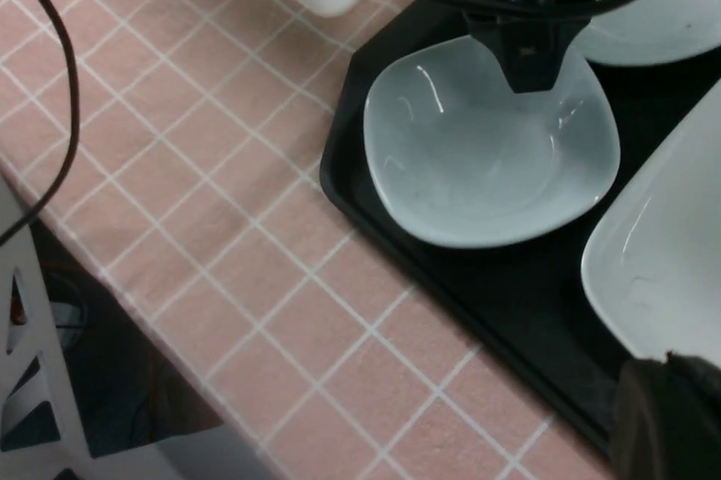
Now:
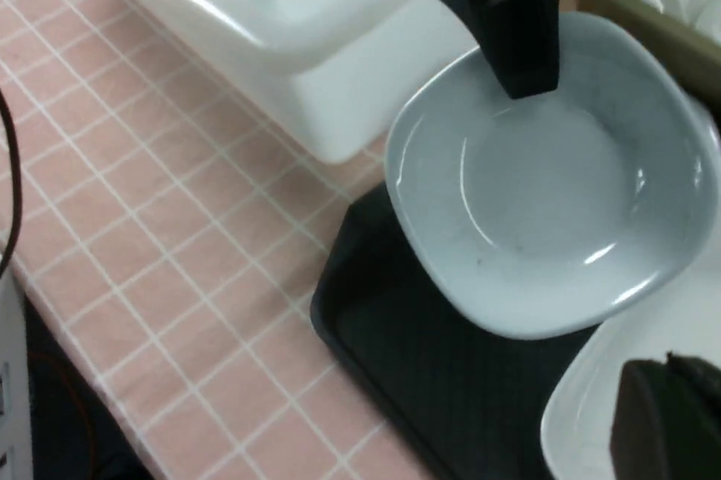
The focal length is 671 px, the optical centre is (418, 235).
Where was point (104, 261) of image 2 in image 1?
[95, 150]
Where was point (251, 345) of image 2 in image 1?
[261, 221]
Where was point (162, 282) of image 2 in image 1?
[159, 165]
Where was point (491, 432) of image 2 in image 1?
[532, 285]
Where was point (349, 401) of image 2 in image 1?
[372, 268]
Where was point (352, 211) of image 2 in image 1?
[355, 64]
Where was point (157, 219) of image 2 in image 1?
[146, 99]
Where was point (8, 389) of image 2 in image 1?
[25, 299]
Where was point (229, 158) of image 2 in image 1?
[216, 25]
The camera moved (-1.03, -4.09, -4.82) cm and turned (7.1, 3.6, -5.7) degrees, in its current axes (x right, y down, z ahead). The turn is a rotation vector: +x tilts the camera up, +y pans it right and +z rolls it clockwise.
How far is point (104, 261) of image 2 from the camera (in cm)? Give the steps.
Match in image 1: (95, 150)
Lens distortion: small
Corrected for the turn = (95, 150) rotated by (-7.1, -3.6, 5.7) degrees = (52, 198)
Shift in y = 198 - 261 = -63 px
Pixels from centre = 198 - 235 = -37 px
Depth = (focal length · move down - pixels from centre · move ahead) / shift = (671 · (-4.09) - (-37) · (-4.82)) / (-63) = (-2744.39 - 178.34) / (-63) = -2922.73 / (-63) = 46.4 cm
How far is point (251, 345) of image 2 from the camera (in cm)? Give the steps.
Match in image 1: (261, 221)
Lens distortion: small
Corrected for the turn = (261, 221) rotated by (-7.1, -3.6, 5.7) degrees = (213, 287)
Shift in y = 287 - 345 = -58 px
Pixels from centre = 287 - 235 = 52 px
Depth = (focal length · move down - pixels from centre · move ahead) / shift = (671 · (-4.09) - 52 · (-4.82)) / (-58) = (-2744.39 - (-250.64)) / (-58) = -2493.75 / (-58) = 43.0 cm
